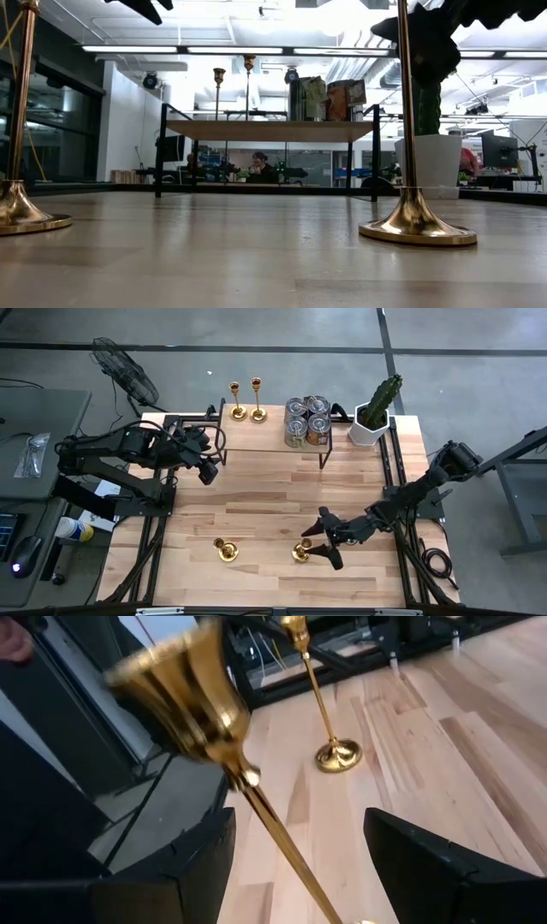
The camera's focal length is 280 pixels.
Operator: Please say if the cup at (x=182, y=675) is on the left or right of the tool.
Robot: left
